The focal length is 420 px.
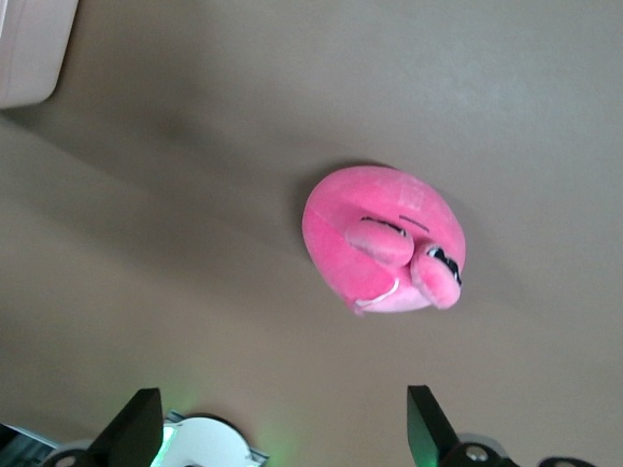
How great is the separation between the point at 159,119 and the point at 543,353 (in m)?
0.591

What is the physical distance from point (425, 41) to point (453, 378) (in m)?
0.443

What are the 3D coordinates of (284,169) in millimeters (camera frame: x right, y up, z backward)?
(-34, 80, -527)

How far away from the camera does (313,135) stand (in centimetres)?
50.8

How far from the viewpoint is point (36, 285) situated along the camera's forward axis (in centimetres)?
64.6

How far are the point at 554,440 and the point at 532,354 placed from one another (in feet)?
0.504

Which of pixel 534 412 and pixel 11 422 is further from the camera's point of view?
pixel 11 422

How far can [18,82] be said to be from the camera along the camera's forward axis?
46.3 cm

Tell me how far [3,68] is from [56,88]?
0.357 ft

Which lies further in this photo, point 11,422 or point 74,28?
point 11,422

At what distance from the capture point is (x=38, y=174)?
0.579 m

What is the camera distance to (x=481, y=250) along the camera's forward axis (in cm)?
52.1

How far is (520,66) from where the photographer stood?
450 millimetres

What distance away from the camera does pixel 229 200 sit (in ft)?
1.810

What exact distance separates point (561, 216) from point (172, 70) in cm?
49.9

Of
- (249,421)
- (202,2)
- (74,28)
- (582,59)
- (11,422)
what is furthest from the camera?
(11,422)

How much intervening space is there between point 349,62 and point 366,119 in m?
0.066

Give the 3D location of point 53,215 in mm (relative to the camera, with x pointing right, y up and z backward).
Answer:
(-372, 26, -598)

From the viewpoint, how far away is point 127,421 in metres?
0.123

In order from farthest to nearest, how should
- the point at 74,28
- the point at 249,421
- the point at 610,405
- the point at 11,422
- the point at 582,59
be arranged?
the point at 11,422, the point at 249,421, the point at 610,405, the point at 74,28, the point at 582,59

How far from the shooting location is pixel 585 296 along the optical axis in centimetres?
51.9

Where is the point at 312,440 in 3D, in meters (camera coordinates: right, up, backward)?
(0.002, -0.336, -0.665)

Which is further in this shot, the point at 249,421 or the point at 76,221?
the point at 249,421
